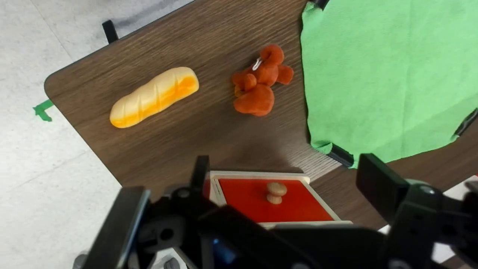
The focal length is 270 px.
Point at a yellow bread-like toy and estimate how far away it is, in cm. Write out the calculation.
Location: (155, 97)
Edge pixels: (110, 121), (194, 73)
Size in the image = sqrt((194 - 110)**2 + (121 - 73)**2) = 97 px
Real size ~ 10.1 cm
Depth = focal length * real size / size in the image = 270 * 10.1 / 97 = 28.1 cm
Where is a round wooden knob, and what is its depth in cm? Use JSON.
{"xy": [276, 192], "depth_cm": 31.0}
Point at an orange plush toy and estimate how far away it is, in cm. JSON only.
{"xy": [257, 88], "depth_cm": 29.6}
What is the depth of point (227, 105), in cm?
33.0
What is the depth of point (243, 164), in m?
0.37
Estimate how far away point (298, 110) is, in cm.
35.5
